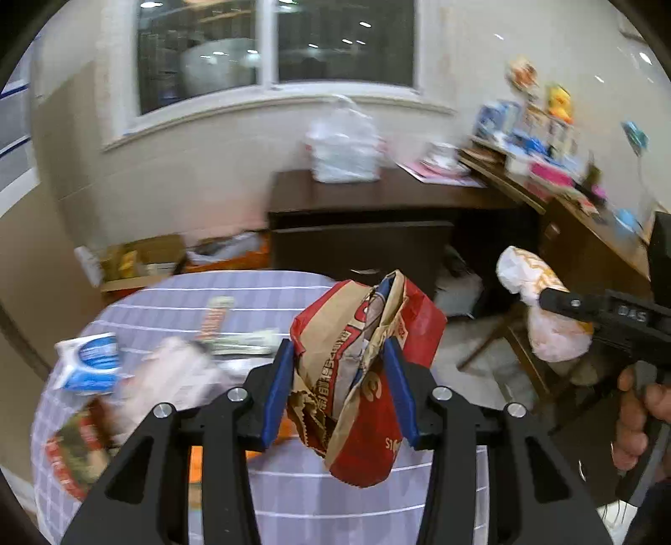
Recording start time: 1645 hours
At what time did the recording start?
The recording started at 1645 hours.
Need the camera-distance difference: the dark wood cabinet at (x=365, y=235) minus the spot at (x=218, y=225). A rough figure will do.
-14 inches
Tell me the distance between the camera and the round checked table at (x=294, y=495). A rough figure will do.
6 inches
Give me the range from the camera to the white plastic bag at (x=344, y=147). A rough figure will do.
30 inches
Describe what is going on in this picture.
A black gripper with blue pads is holding a crumpled red and tan snack packet above a table scattered with other packets. Behind it are dark wooden furniture, plastic bags and a cluttered desk. Part of a second black device and a person's fingers show at the right edge.
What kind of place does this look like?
It looks like an indoor room with pale walls, a wide window and dark wooden furniture.
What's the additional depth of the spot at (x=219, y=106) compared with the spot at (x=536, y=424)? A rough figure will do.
28 inches
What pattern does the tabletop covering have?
It has a checked pattern of pale lines on a bluish-grey background.
